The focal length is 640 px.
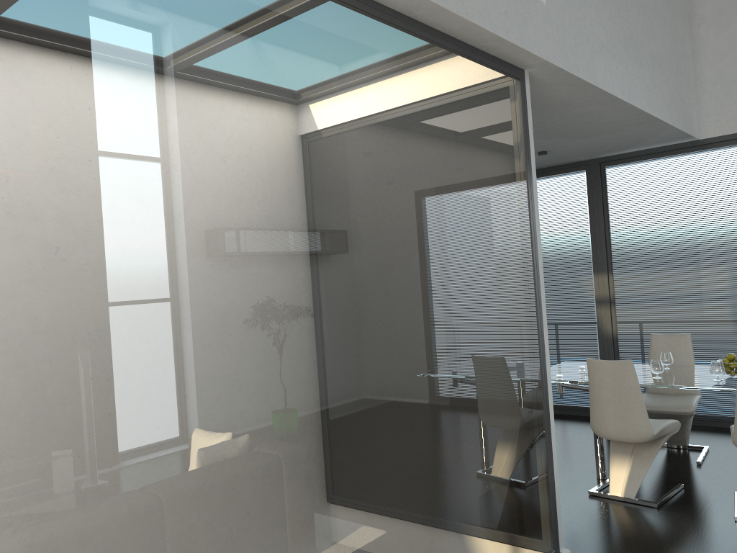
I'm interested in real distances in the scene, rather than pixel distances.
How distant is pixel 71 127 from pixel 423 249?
150 centimetres

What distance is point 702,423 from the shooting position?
19.9 feet

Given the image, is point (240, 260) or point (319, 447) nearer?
point (240, 260)

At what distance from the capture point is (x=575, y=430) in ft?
20.5

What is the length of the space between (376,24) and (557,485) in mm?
2589

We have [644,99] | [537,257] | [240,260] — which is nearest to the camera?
[240,260]

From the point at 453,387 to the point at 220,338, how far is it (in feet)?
4.18

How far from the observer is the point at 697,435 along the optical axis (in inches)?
226

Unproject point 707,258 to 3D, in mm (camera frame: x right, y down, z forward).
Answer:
(3197, -166, 6013)

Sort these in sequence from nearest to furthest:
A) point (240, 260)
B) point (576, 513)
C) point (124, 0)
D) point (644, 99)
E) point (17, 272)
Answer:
point (17, 272) < point (124, 0) < point (240, 260) < point (576, 513) < point (644, 99)

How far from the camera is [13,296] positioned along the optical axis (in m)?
1.45

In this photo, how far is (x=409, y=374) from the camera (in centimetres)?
257

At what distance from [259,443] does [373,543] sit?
27.3 inches

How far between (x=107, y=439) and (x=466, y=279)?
1.79 metres

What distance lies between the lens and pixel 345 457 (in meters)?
2.25

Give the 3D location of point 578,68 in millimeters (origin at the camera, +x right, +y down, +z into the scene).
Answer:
(1233, -1224, 3750)

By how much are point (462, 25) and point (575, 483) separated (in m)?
3.41

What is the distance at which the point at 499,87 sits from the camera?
331 cm

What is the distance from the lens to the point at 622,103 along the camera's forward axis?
443 centimetres

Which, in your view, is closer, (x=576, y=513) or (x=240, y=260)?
(x=240, y=260)

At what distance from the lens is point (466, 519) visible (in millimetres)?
2826

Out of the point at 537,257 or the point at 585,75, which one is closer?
the point at 537,257

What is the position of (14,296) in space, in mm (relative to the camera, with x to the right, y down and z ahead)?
(-804, 45, 1447)
